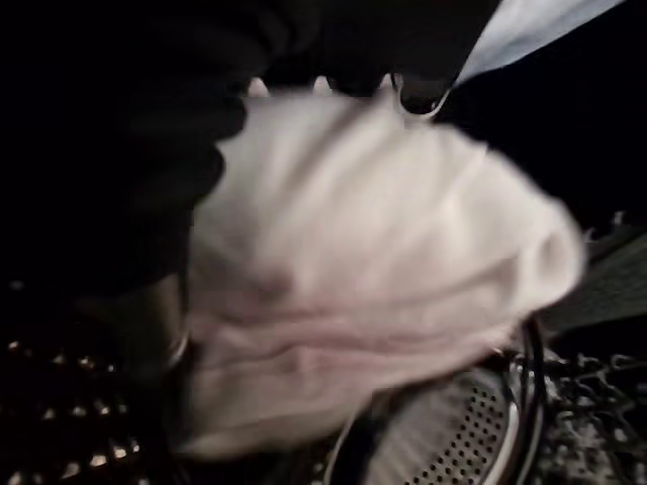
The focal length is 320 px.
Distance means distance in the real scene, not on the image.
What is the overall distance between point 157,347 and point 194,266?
1.9cm

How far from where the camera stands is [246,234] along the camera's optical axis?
0.074 m

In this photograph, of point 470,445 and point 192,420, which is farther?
point 470,445

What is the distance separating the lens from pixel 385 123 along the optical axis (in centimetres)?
7.7

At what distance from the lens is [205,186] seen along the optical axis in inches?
2.46

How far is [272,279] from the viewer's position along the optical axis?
7.7cm

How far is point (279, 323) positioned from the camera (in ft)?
0.272

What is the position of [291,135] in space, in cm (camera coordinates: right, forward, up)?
(-0.4, 7.2, 2.7)

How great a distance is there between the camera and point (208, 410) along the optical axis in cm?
8.4

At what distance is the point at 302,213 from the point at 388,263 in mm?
26

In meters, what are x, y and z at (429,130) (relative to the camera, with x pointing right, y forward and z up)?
(0.030, 0.079, 0.031)

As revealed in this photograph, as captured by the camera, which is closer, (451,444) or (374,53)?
(374,53)

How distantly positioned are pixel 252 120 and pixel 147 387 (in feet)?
0.214

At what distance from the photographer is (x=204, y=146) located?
0.060 m

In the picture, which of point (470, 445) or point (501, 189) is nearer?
point (501, 189)

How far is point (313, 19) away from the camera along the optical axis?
54mm
